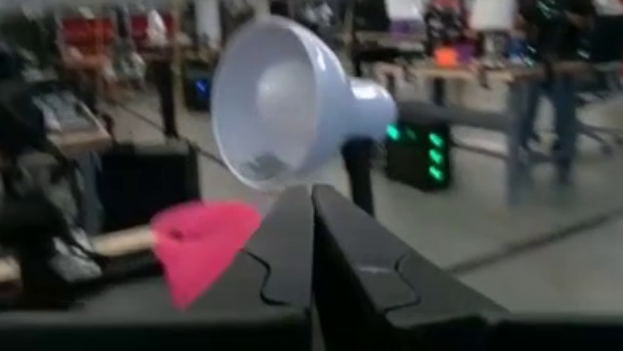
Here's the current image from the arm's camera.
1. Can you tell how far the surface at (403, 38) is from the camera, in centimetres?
385.9
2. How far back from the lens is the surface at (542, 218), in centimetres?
310.9
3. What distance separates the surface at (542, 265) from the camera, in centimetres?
257.9
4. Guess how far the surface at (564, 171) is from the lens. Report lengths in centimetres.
379.4
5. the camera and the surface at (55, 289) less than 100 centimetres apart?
Yes.
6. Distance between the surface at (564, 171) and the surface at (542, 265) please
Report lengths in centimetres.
146.9
